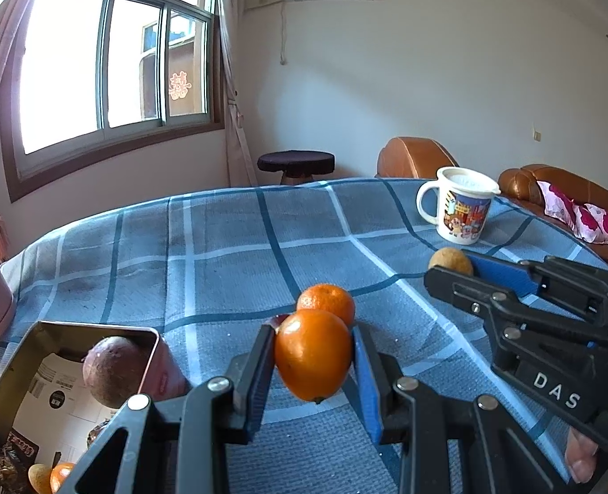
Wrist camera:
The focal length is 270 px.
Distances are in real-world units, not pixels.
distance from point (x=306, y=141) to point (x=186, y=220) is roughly two hundred twenty-two centimetres
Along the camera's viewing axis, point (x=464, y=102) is one hundred eighty-five centimetres out.
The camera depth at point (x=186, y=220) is thirty-three centimetres.
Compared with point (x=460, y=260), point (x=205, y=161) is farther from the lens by one hundred seventy-nine centimetres.
